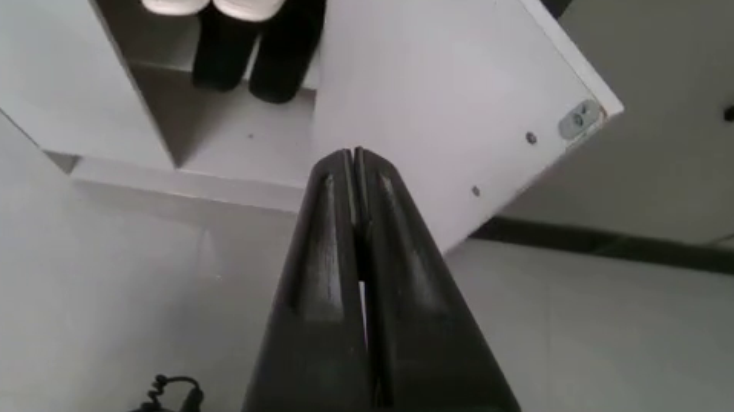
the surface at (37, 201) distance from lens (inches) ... 40.0
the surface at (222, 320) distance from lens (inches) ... 39.1
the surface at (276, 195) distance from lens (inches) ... 40.9
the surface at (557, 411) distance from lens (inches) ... 41.7
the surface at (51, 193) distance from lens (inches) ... 40.1
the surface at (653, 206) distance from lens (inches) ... 33.4
